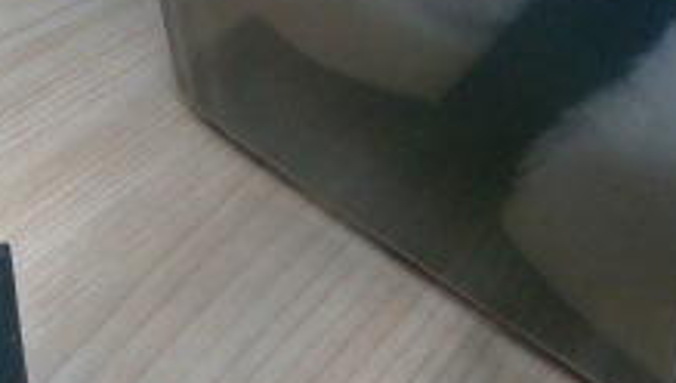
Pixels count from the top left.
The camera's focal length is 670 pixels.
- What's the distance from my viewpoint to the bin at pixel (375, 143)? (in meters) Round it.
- 0.14 m.
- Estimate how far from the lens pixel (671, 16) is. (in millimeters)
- 84 mm.
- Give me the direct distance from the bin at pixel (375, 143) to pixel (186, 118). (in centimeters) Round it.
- 7 cm.
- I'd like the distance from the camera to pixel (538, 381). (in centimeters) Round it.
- 15 cm.
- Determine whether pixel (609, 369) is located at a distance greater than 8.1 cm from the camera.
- Yes.
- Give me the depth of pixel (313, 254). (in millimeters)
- 165 mm.
